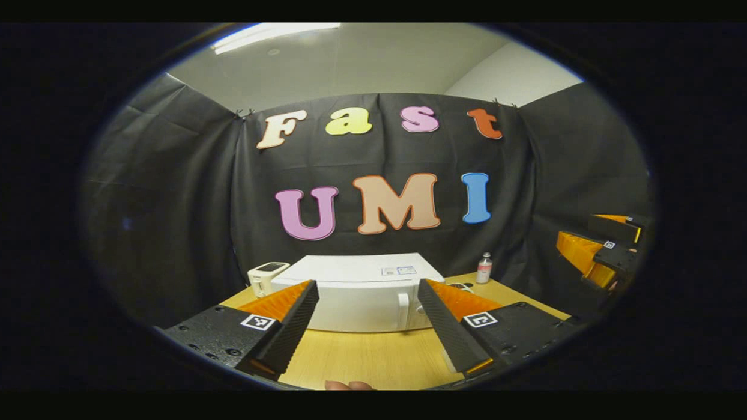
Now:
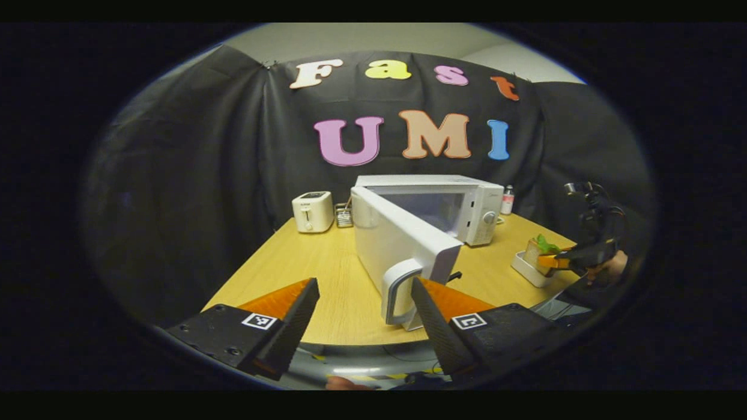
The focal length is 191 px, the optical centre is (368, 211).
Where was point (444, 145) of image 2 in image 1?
[407, 216]
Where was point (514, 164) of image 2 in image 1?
[498, 222]
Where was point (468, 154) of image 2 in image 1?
[436, 222]
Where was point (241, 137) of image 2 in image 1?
[211, 204]
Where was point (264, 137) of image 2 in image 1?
[233, 203]
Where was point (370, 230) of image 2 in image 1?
hidden
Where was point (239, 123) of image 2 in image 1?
[209, 190]
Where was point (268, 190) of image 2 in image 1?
[238, 254]
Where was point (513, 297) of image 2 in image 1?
hidden
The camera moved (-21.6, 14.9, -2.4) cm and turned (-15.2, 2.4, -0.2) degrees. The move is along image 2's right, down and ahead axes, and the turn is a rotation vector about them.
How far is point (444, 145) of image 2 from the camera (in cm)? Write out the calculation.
Match in image 1: (407, 216)
Lens distortion: too large to triangulate
Depth by eye ~ 80.0 cm
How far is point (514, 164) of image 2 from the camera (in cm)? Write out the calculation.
Match in image 1: (498, 222)
Lens distortion: too large to triangulate
Depth by eye ~ 75.0 cm
